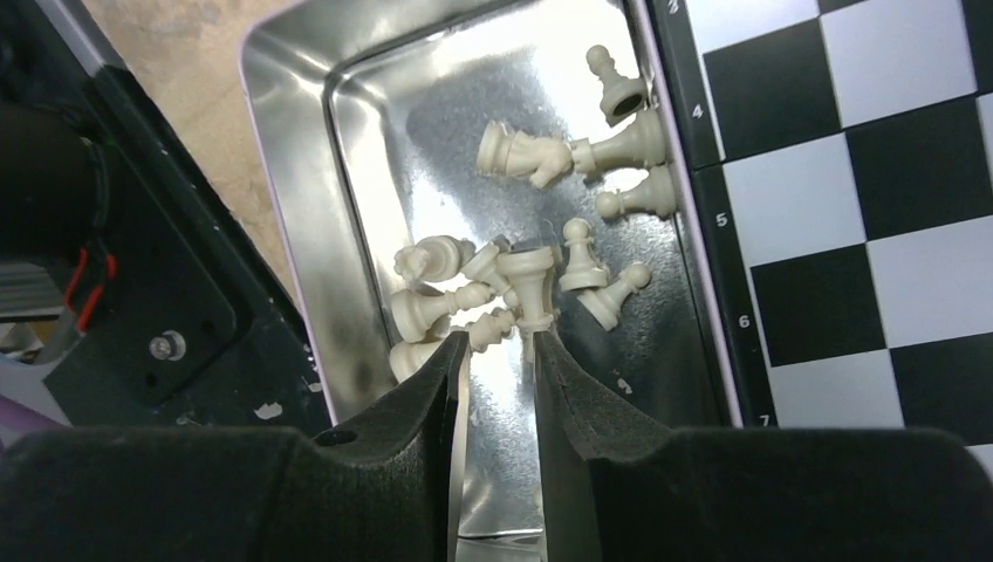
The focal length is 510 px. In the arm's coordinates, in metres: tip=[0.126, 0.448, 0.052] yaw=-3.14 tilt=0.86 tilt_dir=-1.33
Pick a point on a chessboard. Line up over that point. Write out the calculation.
Chessboard: at (833, 98)
Spot straight below the gripper: (525, 326)
Error right in the picture ~ 0.090 m
Error up in the picture ~ 0.068 m
Picture right, in the arm's axes = (cos(yaw), sin(yaw)) = (cos(-3.14), sin(-3.14)) = (-1.000, -0.002)
Picture up, in the arm's axes = (-sin(yaw), cos(yaw)) = (0.002, -1.000)
Move = error right * picture right + error up * picture up = 0.090 * (-1.000, -0.002) + 0.068 * (0.002, -1.000) = (-0.090, -0.068) m
Target = tip + move = (0.126, 0.448) + (-0.090, -0.068) = (0.036, 0.380) m
Length of the move = sqrt((-0.090)**2 + (-0.068)**2) = 0.113 m
Lined up before the move (within 0.02 m)? 0.113 >= 0.02, so no
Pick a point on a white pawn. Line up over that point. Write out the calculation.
White pawn: at (601, 301)
Spot straight below the gripper: (525, 326)
Error right in the picture ~ 0.026 m
Error up in the picture ~ 0.009 m
Picture right, in the arm's axes = (cos(yaw), sin(yaw)) = (cos(-3.14), sin(-3.14)) = (-1.000, -0.002)
Picture up, in the arm's axes = (-sin(yaw), cos(yaw)) = (0.002, -1.000)
Move = error right * picture right + error up * picture up = 0.026 * (-1.000, -0.002) + 0.009 * (0.002, -1.000) = (-0.026, -0.009) m
Target = tip + move = (0.126, 0.448) + (-0.026, -0.009) = (0.100, 0.439) m
Length of the move = sqrt((-0.026)**2 + (-0.009)**2) = 0.028 m
Lined up before the move (within 0.02 m)? 0.028 >= 0.02, so no
